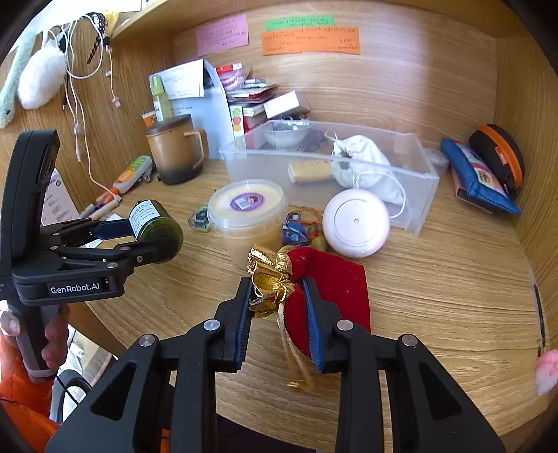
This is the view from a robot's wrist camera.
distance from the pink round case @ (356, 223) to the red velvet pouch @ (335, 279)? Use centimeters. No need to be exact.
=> 7 centimeters.
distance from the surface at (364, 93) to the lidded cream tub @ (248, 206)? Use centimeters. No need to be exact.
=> 37 centimeters.
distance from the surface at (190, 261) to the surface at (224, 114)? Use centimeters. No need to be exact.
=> 29 centimeters.
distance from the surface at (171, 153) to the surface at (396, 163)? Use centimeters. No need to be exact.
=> 38 centimeters.
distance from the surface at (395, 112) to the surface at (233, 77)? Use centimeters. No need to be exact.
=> 33 centimeters.
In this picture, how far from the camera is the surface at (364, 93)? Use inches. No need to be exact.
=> 14 inches.
